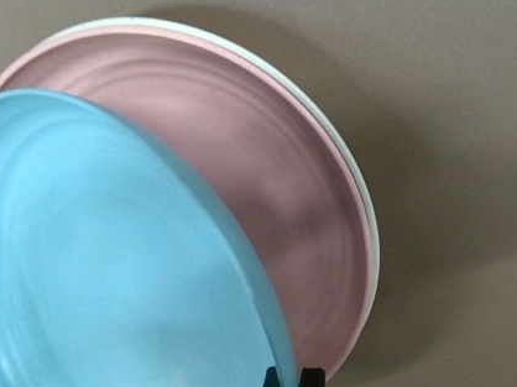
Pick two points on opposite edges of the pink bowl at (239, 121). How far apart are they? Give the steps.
True size: about 15.8 cm
Edges: (69, 30), (374, 292)
Apparent size = sqrt((374 - 69)^2 + (292 - 30)^2) = 402 px
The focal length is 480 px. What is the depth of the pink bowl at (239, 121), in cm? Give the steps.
Distance = focal length * true size / apparent size = 480 * 15.8 / 402 = 18.9 cm
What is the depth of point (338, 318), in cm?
21.2
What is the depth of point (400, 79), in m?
0.196
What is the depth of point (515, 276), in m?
0.220
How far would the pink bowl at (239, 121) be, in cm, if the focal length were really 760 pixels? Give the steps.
Distance = focal length * true size / apparent size = 760 * 15.8 / 402 = 29.9 cm
